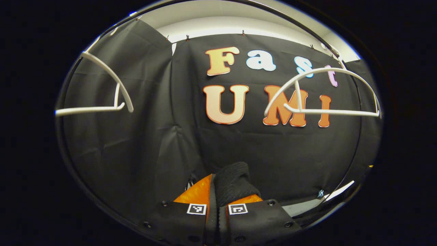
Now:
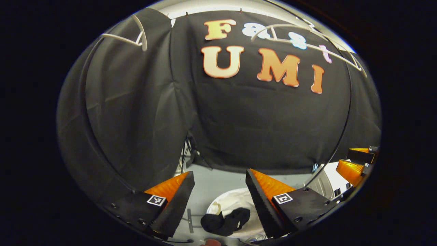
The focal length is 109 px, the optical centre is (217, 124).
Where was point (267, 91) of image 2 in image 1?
[273, 136]
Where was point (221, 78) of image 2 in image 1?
[225, 124]
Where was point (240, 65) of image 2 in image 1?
[245, 109]
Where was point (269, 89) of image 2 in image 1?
[276, 133]
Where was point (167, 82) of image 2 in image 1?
[168, 126]
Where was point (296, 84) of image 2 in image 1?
[303, 124]
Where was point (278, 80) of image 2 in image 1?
[284, 123]
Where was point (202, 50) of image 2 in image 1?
[205, 89]
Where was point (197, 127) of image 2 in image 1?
[201, 170]
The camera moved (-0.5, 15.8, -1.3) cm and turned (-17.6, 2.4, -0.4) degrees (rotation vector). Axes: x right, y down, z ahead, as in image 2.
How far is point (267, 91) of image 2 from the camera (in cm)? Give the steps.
Same point in image 1: (273, 136)
Lens distortion: too large to triangulate
Depth by eye ≈ 73.0 cm
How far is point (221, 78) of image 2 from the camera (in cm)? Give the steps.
Same point in image 1: (225, 124)
Lens distortion: too large to triangulate
Depth by eye ≈ 79.0 cm
